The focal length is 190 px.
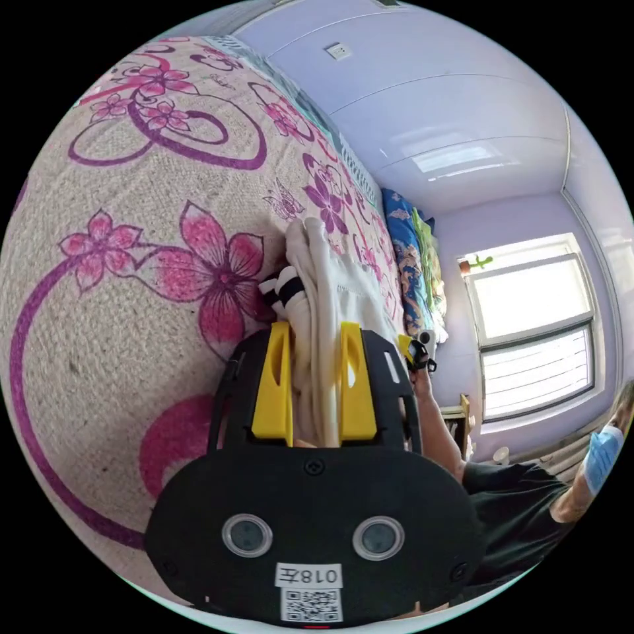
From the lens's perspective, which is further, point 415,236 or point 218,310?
point 415,236

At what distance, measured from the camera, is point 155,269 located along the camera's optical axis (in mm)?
87

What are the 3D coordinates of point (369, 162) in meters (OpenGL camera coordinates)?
(0.363, 1.151, -1.012)

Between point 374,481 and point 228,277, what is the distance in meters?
0.16

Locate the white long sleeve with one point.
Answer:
(330, 277)

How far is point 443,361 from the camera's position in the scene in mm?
1254

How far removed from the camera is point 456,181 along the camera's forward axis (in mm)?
1015

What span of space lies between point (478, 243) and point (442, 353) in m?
1.05

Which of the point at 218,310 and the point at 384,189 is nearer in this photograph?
the point at 218,310

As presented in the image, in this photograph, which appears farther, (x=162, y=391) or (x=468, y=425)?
(x=468, y=425)

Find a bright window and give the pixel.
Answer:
[528, 317]

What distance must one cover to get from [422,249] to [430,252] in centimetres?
12.1

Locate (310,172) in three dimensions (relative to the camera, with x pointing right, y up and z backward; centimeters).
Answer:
(-1.7, 30.8, -30.8)

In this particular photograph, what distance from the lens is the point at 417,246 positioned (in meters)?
1.01

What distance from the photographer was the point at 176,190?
100 mm

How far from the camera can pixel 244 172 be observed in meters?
0.17

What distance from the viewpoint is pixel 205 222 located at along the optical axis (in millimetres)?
124

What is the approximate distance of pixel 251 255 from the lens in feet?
0.55

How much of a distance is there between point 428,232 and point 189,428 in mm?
1649
